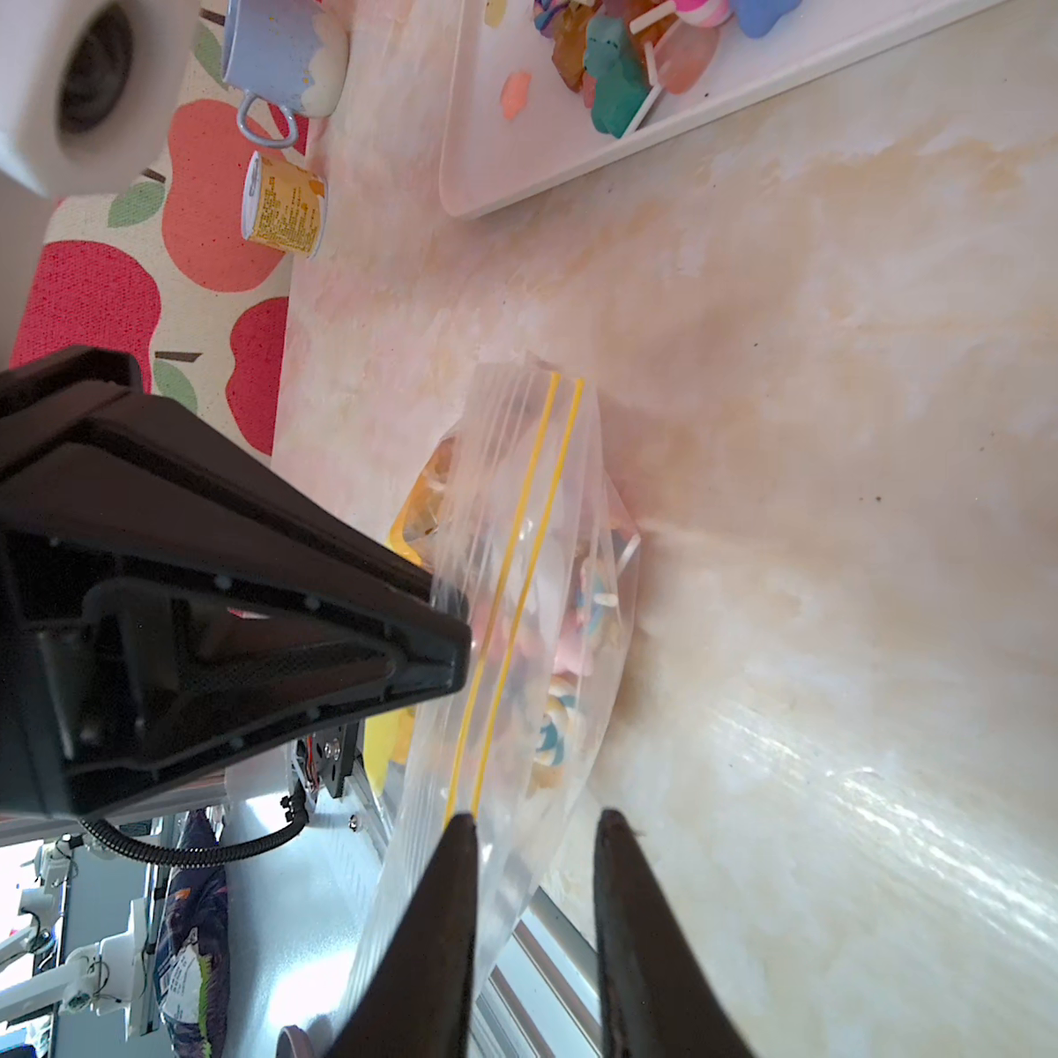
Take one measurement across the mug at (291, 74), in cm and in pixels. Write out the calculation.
True size ≈ 10.2 cm
Endpoints: (224, 74), (344, 74)
Size in the image = 344 − 224 = 120 px
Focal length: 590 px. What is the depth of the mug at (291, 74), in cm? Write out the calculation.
Distance = focal length × true size / size in the image = 590 × 10.2 / 120 = 50.1 cm
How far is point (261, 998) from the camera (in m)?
0.55
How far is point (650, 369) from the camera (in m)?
0.22
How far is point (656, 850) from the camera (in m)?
0.20
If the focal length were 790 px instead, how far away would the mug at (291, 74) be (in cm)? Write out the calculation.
Distance = focal length × true size / size in the image = 790 × 10.2 / 120 = 67.1 cm
